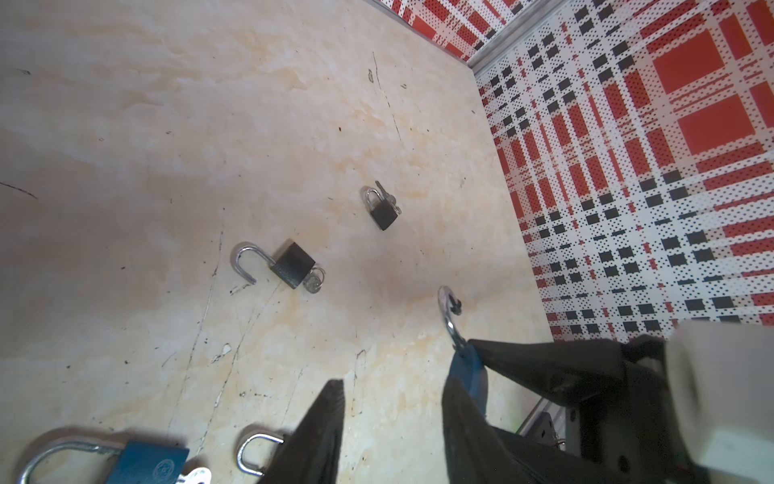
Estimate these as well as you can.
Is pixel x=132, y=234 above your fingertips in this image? Yes.
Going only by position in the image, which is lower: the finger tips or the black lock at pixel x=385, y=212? The finger tips.
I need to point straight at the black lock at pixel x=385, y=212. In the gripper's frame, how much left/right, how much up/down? 0.5 cm to the left, 4.1 cm down.
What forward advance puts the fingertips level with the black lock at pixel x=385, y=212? 26.7 cm.
